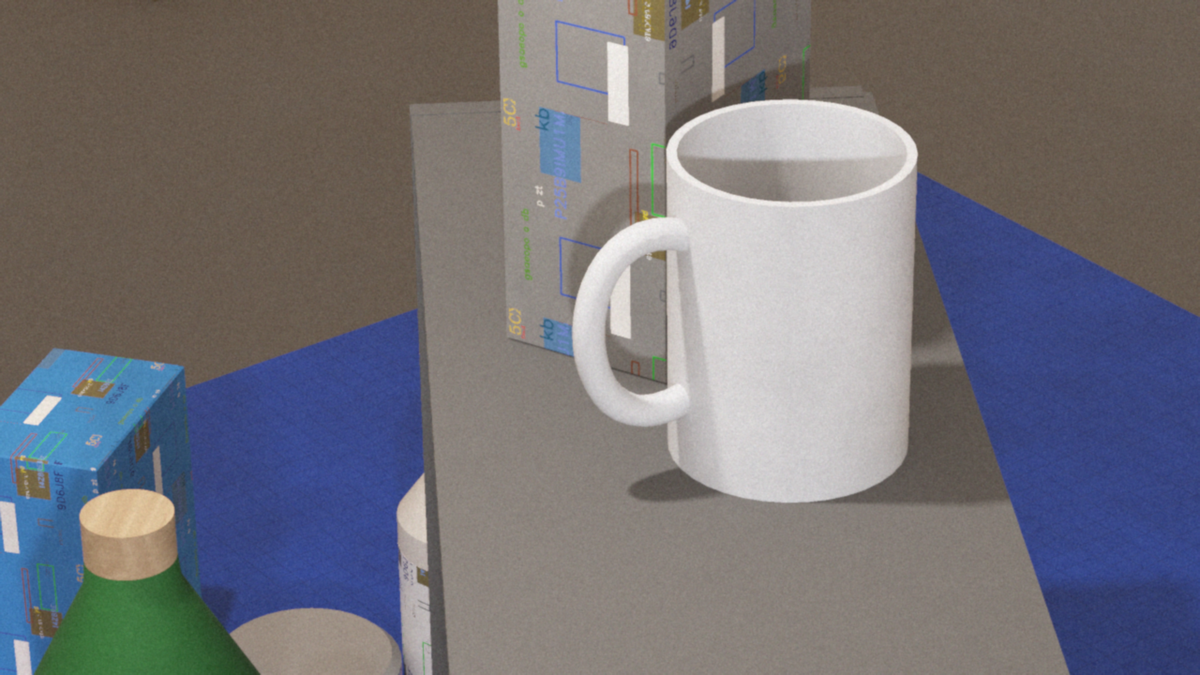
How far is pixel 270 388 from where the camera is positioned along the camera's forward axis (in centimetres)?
187.9

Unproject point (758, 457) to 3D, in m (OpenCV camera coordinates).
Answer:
(0.049, 0.037, 1.129)

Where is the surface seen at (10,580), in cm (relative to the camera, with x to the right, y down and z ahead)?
(-24.6, 10.1, 152.2)

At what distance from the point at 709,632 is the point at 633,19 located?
8.00 inches

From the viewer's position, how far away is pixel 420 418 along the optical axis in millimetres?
1849

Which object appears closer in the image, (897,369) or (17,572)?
(897,369)

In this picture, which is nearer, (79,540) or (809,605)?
(809,605)

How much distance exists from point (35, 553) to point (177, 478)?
0.083 m

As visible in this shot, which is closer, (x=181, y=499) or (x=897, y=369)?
(x=897, y=369)

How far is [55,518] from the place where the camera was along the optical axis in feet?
4.921

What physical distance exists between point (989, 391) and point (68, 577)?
0.554m

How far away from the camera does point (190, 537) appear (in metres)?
1.593

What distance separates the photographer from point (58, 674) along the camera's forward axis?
1172 mm

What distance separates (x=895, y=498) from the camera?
1137 mm

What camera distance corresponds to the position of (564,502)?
44.75 inches

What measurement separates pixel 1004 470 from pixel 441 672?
15.58 inches

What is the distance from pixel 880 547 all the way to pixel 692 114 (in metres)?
0.159

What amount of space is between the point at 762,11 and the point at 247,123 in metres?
2.735

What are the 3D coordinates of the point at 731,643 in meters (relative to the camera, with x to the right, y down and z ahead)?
(0.038, 0.089, 1.065)

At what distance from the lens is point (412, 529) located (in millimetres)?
1563

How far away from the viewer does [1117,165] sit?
3.777m
